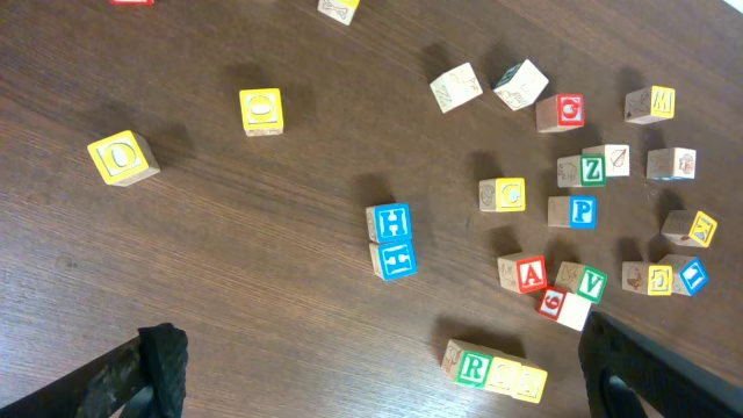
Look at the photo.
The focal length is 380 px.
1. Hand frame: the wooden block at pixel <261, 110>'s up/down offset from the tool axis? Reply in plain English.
Target offset 1.3 centimetres up.
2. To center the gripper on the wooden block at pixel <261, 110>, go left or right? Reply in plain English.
I'd say left.
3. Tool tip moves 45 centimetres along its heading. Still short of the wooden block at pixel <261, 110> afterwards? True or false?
False.
